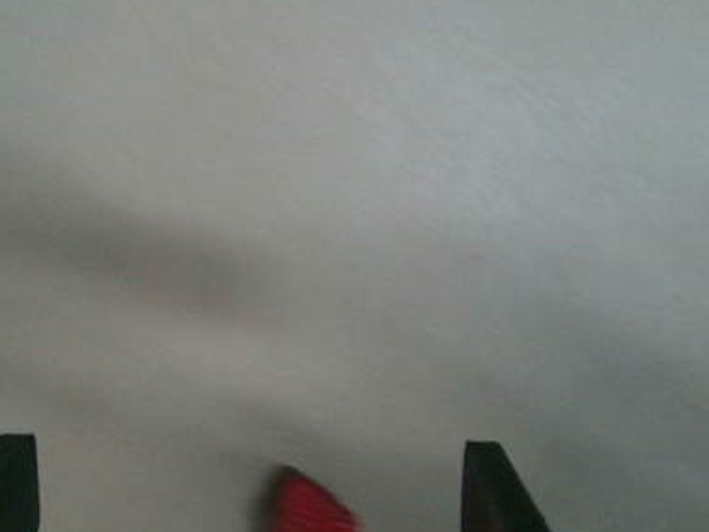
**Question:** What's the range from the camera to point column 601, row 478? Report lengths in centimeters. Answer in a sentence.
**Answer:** From the viewpoint of this photo, point column 601, row 478 is 29.2 centimeters away.

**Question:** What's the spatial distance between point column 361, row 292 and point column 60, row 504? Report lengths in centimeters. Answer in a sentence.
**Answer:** Taking depth into account, point column 361, row 292 and point column 60, row 504 are 12.6 centimeters apart.

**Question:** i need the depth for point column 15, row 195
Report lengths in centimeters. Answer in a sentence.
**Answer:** Point column 15, row 195 sits 21.6 centimeters from the camera.

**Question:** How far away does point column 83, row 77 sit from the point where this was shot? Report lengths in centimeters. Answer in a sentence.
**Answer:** The estimated depth of point column 83, row 77 from the camera is 21.1 centimeters.

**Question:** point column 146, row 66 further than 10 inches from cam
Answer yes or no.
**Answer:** No

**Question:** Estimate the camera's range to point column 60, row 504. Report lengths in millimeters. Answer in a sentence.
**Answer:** Point column 60, row 504 lies at roughly 247 millimeters from the camera.

